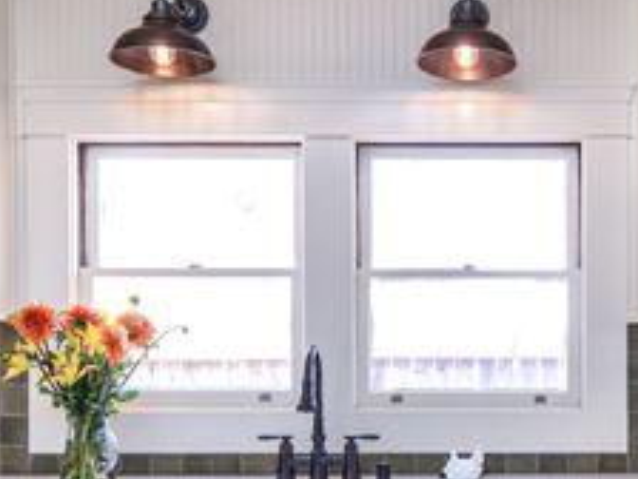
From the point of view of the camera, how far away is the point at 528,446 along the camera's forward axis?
9.52 feet

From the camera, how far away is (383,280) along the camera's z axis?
122 inches

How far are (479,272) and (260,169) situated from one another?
0.80 metres

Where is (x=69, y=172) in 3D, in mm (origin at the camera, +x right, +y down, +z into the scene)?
(-779, -199, 3233)

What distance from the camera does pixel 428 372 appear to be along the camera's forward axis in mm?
3035

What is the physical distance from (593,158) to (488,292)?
553 millimetres

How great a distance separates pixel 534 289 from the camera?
302 centimetres

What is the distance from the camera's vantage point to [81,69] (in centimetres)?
326

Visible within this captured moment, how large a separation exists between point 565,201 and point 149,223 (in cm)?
138

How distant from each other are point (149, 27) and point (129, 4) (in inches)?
19.5

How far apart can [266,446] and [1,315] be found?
925 millimetres

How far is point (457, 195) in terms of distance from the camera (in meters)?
3.10

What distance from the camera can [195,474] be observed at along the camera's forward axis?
306 cm

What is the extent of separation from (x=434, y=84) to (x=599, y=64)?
539mm

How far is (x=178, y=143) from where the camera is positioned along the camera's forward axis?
3234 mm

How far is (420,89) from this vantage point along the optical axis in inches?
121

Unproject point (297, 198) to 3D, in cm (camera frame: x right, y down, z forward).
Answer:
(-6, -13, 315)

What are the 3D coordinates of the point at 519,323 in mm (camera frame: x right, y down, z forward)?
(668, 276, 3017)
